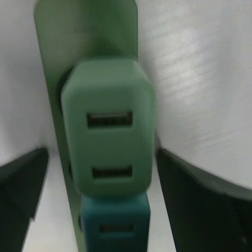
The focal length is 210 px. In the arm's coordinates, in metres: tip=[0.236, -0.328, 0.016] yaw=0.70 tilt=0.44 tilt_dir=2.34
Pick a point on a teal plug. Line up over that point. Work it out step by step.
Teal plug: at (113, 225)
Spot straight below the gripper: (101, 150)
Offset right in the image ≈ 0.010 m
Offset up in the image ≈ 0.013 m, ignoring height (the point only appears below the landing spot because of the viewpoint)
Image right, in the arm's axes = (cos(yaw), sin(yaw)) = (cos(0.70), sin(0.70)) = (0.765, 0.644)
Image up, in the arm's axes = (-sin(yaw), cos(yaw)) = (-0.644, 0.765)
Move = offset right × image right + offset up × image up = 0.010 × (0.765, 0.644) + 0.013 × (-0.644, 0.765) = (-0.001, 0.016) m
Goal = tip + move = (0.236, -0.328) + (-0.001, 0.016) = (0.235, -0.312) m
Distance to move = √((-0.001)² + 0.016²) = 0.016 m
Already lined up (within 0.02 m)? 0.016 < 0.02, so yes
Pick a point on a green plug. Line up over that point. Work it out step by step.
Green plug: at (108, 126)
Spot straight below the gripper: (101, 150)
Offset right in the image ≈ 0.007 m
Offset up in the image ≈ 0.054 m
Image right, in the arm's axes = (cos(yaw), sin(yaw)) = (cos(0.70), sin(0.70)) = (0.765, 0.644)
Image up, in the arm's axes = (-sin(yaw), cos(yaw)) = (-0.644, 0.765)
Move = offset right × image right + offset up × image up = 0.007 × (0.765, 0.644) + 0.054 × (-0.644, 0.765) = (-0.029, 0.046) m
Goal = tip + move = (0.236, -0.328) + (-0.029, 0.046) = (0.207, -0.282) m
Distance to move = √((-0.029)² + 0.046²) = 0.054 m
Already lined up (within 0.02 m)? 0.054 ≥ 0.02, so no
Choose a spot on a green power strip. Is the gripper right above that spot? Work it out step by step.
Green power strip: at (87, 31)
Spot straight below the gripper: (101, 150)
Offset right in the image ≈ -0.004 m
Offset up in the image ≈ 0.078 m
Image right, in the arm's axes = (cos(yaw), sin(yaw)) = (cos(0.70), sin(0.70)) = (0.765, 0.644)
Image up, in the arm's axes = (-sin(yaw), cos(yaw)) = (-0.644, 0.765)
Move = offset right × image right + offset up × image up = -0.004 × (0.765, 0.644) + 0.078 × (-0.644, 0.765) = (-0.053, 0.057) m
Goal = tip + move = (0.236, -0.328) + (-0.053, 0.057) = (0.183, -0.271) m
Distance to move = √((-0.053)² + 0.057²) = 0.078 m
Lined up (within 0.02 m)? 0.078 ≥ 0.02, so no
